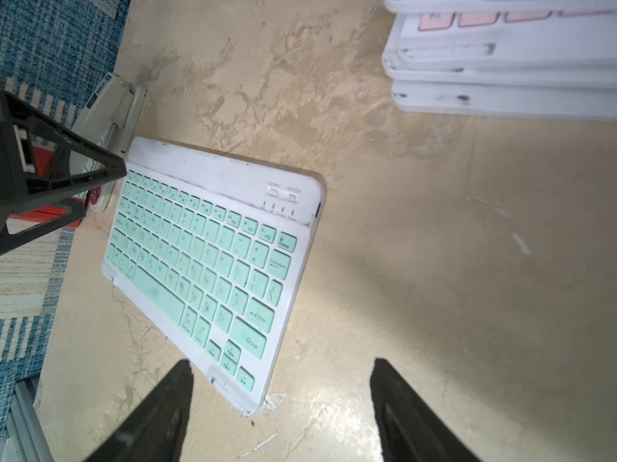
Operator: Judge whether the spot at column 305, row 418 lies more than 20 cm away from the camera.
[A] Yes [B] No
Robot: [B] No
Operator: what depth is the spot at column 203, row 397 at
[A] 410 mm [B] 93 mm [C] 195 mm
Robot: [C] 195 mm
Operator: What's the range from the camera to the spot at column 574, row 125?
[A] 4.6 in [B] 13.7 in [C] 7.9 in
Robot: [A] 4.6 in
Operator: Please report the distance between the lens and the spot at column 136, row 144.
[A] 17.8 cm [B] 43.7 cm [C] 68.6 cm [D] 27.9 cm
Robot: [D] 27.9 cm
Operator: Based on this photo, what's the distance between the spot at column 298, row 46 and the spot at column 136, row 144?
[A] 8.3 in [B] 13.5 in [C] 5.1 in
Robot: [A] 8.3 in
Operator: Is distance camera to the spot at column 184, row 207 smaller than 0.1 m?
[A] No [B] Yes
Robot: [A] No
